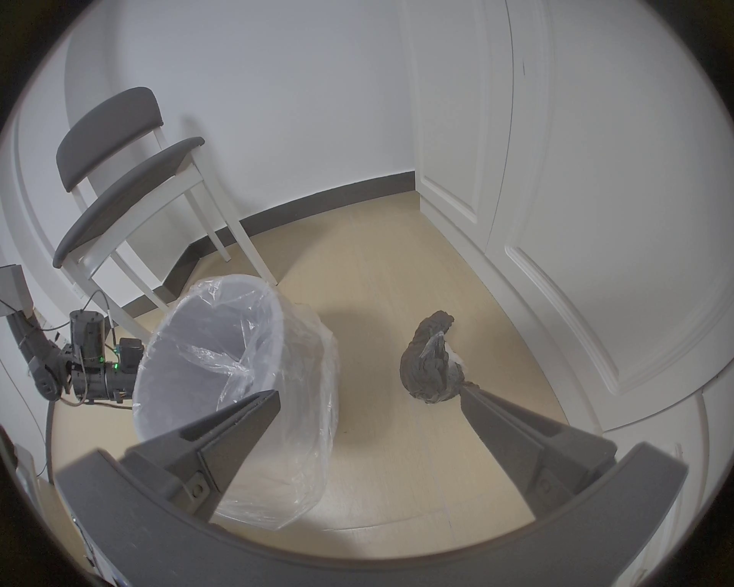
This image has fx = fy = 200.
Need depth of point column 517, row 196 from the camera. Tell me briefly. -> 25 centimetres or so.
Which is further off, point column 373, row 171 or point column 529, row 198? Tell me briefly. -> Point column 373, row 171 is the farther one.
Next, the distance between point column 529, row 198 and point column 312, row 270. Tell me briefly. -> roughly 55 centimetres
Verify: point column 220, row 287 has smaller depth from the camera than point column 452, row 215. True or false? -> true
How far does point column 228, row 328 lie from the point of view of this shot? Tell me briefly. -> It's 24 centimetres away.
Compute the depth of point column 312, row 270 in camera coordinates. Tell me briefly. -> The camera is 59 centimetres from point column 312, row 270.
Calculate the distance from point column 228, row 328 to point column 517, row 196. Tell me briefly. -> Best guess: 48 centimetres.
